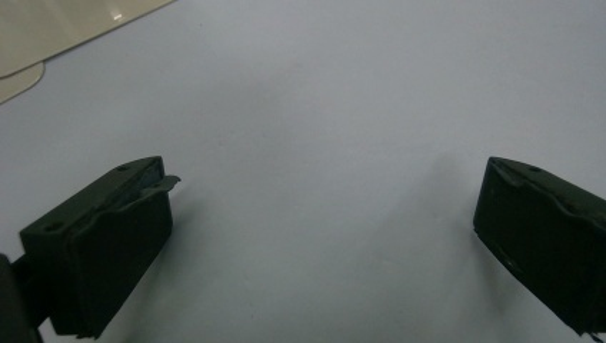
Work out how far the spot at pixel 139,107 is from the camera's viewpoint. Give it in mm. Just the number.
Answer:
114
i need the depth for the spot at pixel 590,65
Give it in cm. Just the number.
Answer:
13.0
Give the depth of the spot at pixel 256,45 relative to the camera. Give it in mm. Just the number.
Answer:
128
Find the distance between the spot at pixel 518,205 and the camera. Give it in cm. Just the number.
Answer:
7.2
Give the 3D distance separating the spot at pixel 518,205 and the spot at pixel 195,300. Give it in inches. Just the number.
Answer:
3.5
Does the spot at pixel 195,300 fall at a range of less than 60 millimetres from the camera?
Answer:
No.
